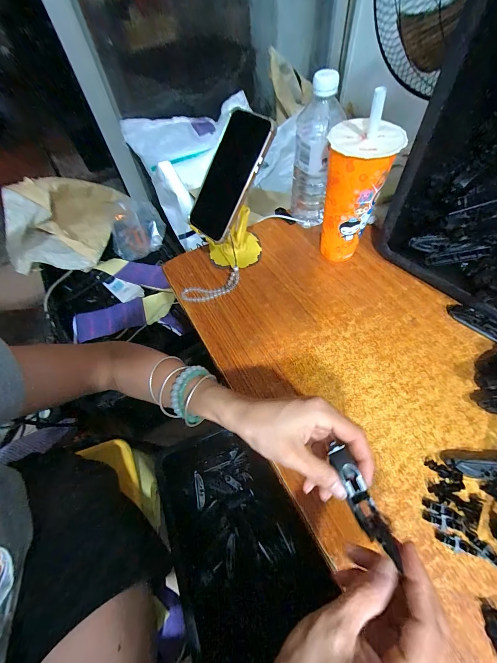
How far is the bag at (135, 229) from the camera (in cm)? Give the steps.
Opposite edges: (130, 198), (130, 261)
True size ~ 20.9 cm
Size in pixels = 261 - 198 = 63 px
Focal length ~ 290 px
Distance = focal length * true size / size in pixels = 290 * 20.9 / 63 = 96.2 cm
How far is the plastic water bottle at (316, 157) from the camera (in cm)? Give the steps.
Opposite edges: (335, 69), (299, 223)
True size ~ 24.6 cm
Size in pixels = sqrt((335 - 299)**2 + (223 - 69)**2) = 158 px
Distance = focal length * true size / size in pixels = 290 * 24.6 / 158 = 45.2 cm
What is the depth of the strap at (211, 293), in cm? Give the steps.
Opposite edges: (182, 299), (239, 274)
True size ~ 9.9 cm
Size in pixels = sqrt((239 - 182)**2 + (299 - 274)**2) = 62 px
Distance = focal length * true size / size in pixels = 290 * 9.9 / 62 = 46.3 cm
